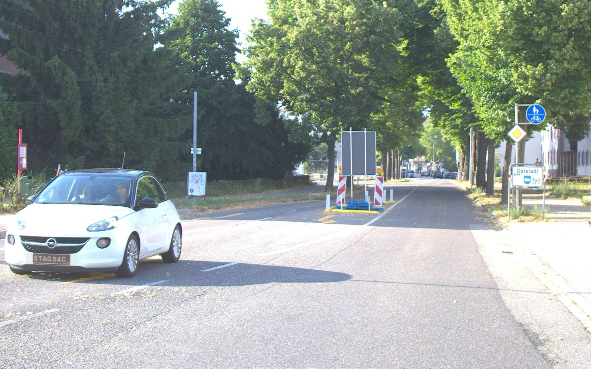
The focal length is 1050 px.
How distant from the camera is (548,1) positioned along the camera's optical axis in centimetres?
3174

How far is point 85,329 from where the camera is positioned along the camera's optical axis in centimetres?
978

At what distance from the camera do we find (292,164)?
73.3 meters

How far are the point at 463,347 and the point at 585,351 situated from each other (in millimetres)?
1089

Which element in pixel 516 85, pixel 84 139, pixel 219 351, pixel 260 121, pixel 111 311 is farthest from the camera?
pixel 260 121

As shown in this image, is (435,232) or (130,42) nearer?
(435,232)

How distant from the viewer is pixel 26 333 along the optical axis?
376 inches

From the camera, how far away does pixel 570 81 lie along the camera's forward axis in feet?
106

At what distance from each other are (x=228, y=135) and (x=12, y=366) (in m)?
58.4

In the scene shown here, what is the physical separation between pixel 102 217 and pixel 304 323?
14.6 ft

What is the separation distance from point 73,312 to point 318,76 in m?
42.9

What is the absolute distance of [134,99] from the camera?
1722 inches

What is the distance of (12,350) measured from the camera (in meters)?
8.61

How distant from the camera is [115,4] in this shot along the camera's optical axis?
148 feet

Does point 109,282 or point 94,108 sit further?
point 94,108

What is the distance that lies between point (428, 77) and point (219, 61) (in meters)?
18.8

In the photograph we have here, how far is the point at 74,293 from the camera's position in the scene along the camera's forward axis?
12.5 metres

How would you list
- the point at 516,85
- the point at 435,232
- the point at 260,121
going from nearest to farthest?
the point at 435,232
the point at 516,85
the point at 260,121

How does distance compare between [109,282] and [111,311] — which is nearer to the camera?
[111,311]

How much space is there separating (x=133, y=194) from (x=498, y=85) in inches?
785

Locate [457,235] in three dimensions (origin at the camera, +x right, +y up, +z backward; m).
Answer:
(4.03, -1.33, -25.97)

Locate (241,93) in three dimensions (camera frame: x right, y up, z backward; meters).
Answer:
(-3.23, 5.45, -65.76)

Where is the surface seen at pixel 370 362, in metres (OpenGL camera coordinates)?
(0.62, -1.47, -8.58)
